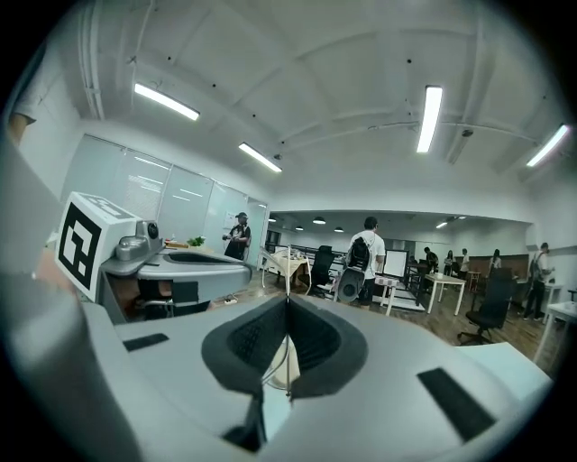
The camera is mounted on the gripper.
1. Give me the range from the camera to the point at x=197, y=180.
Its depth is about 279.4 centimetres.
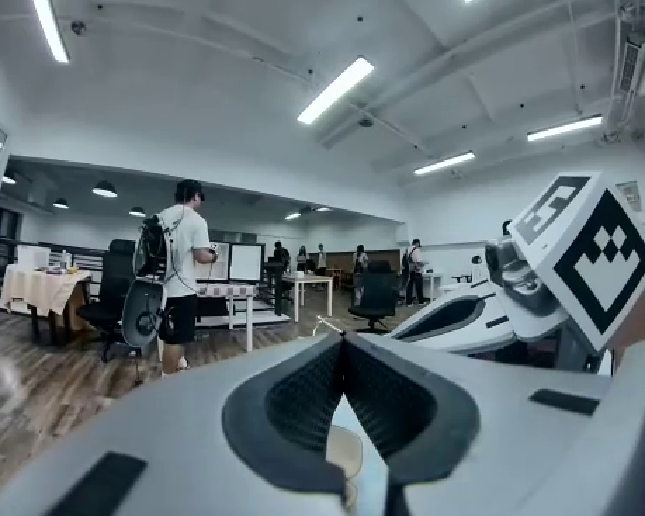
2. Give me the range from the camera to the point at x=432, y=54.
Its depth is about 169.7 centimetres.
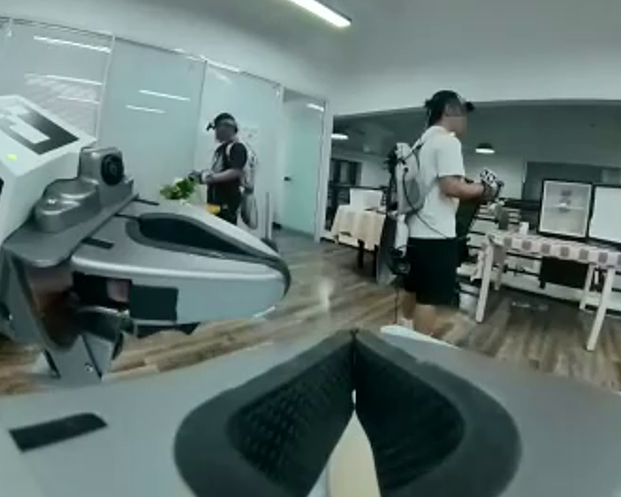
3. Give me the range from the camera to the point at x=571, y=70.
Its depth is about 174.9 centimetres.
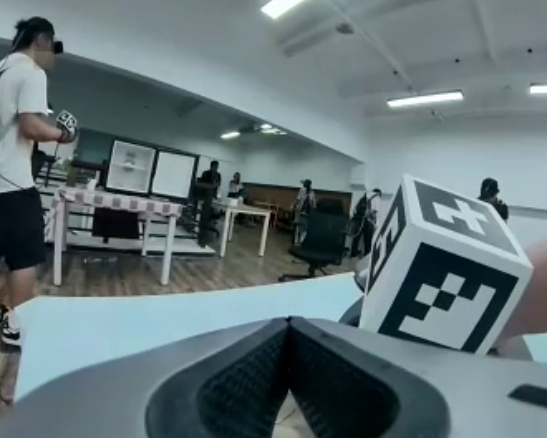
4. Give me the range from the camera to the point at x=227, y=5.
Its depth is about 280.8 centimetres.
